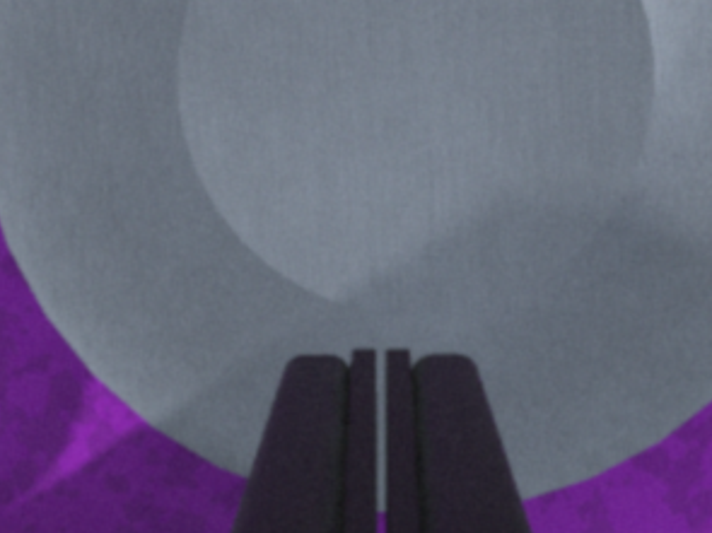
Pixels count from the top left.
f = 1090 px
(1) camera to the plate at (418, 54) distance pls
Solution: About 21.1 cm.
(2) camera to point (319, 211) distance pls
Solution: About 21.3 cm.
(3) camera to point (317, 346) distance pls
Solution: About 21.0 cm.
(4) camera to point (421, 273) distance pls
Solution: About 21.3 cm.
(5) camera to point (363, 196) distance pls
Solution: About 21.2 cm.
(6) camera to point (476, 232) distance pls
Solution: About 21.2 cm.
